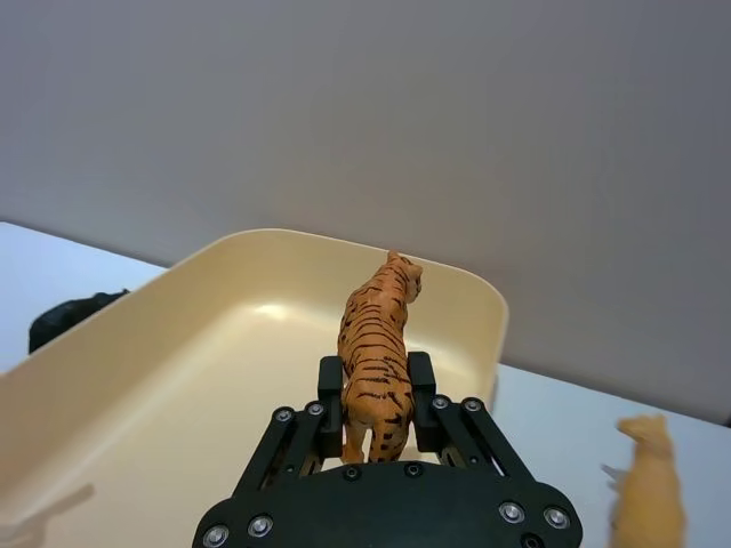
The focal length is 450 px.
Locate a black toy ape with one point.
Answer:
(72,319)

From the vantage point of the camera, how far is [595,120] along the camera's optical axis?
26.7 centimetres

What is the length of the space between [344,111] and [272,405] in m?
0.23

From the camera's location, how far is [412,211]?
0.35 m

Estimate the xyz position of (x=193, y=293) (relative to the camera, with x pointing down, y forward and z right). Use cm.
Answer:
(1.6, 36.3, -13.8)

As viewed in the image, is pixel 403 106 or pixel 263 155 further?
pixel 263 155

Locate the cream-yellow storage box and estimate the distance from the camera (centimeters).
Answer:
[137,378], 32.7 centimeters

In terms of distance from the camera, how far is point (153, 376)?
0.34 metres

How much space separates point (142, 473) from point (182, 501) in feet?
0.12

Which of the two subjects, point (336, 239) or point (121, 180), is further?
point (121, 180)

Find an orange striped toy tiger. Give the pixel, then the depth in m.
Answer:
(379,348), 0.170 m

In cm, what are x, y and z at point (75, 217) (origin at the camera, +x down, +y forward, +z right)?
(-6.7, 52.2, -33.8)

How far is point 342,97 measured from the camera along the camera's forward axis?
32.2 cm

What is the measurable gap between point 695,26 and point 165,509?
394mm

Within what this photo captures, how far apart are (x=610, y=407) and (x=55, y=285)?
534mm

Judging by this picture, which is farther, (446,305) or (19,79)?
(19,79)

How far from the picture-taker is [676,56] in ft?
0.77

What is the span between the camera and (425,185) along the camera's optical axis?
1.096ft

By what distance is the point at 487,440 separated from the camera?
0.14 metres

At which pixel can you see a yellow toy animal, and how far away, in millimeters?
[649, 485], 232 millimeters

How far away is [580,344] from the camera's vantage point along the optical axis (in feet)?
1.16
